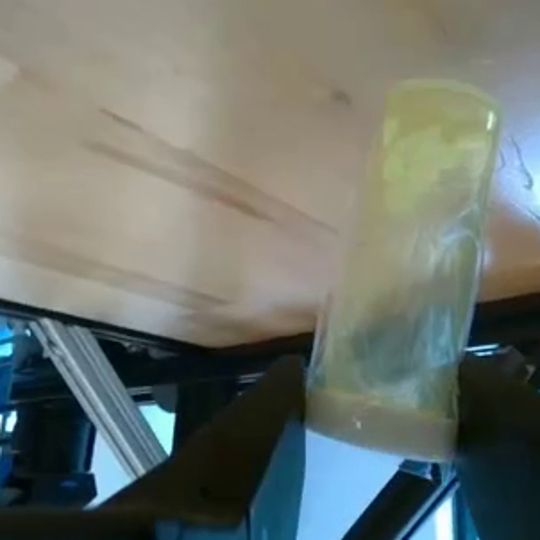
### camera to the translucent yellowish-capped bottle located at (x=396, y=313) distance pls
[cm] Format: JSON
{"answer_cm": 10.7}

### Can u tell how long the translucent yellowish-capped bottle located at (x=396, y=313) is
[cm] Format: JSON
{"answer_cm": 6.9}

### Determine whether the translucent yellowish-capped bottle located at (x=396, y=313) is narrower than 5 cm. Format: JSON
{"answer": true}

